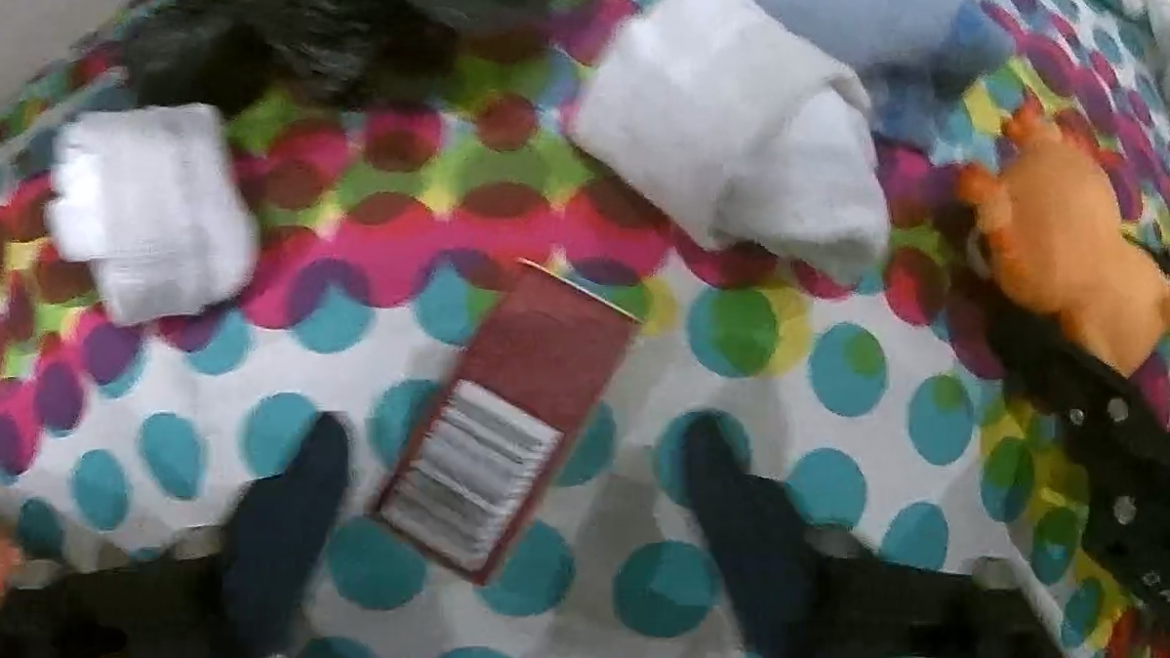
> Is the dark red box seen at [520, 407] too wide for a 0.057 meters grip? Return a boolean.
false
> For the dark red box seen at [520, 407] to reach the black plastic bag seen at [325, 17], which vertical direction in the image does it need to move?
up
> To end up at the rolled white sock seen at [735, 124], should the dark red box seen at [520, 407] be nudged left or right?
right
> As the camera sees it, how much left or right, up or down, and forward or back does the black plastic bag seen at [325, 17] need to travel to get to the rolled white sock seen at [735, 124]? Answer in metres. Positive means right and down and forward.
0.091, 0.032, -0.019
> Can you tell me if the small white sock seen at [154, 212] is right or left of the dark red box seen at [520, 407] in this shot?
left
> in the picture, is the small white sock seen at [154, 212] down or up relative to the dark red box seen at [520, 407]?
up
